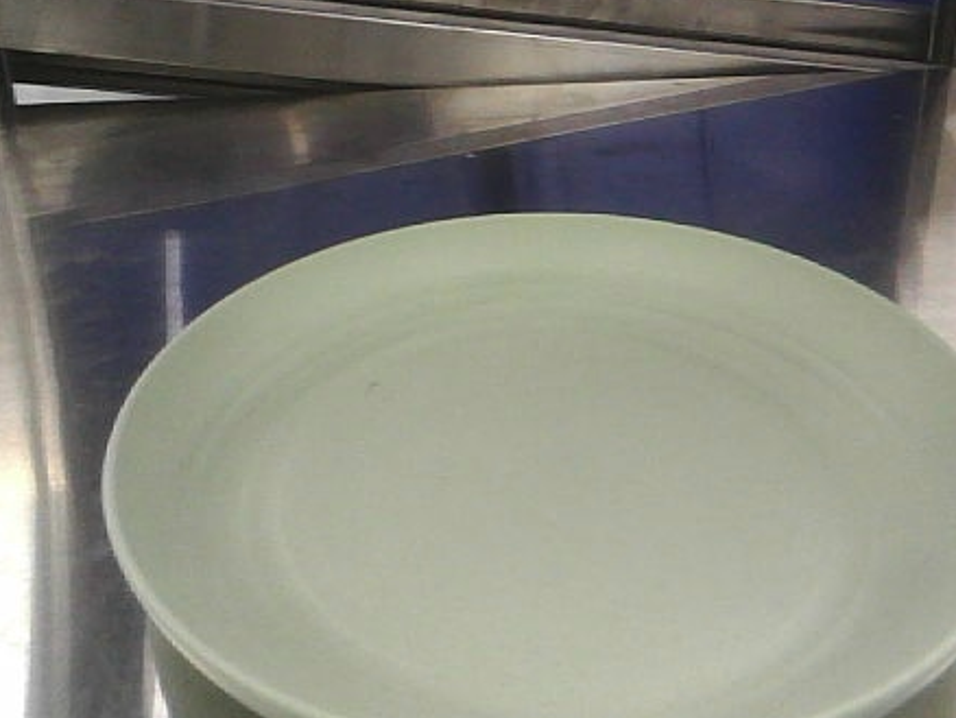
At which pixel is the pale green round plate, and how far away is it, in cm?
(496, 481), 28.6 cm
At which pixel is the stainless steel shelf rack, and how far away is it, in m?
(166, 108), 0.668 m
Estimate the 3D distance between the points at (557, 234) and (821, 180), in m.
0.430
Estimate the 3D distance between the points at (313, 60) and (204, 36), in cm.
6.2
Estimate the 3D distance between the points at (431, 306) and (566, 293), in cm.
4.7
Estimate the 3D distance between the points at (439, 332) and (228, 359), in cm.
7.3
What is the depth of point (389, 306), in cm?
36.6
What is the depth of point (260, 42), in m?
0.610
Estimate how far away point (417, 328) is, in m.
0.362
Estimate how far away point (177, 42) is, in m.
0.608
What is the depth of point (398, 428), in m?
0.309
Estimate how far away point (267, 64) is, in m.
0.616
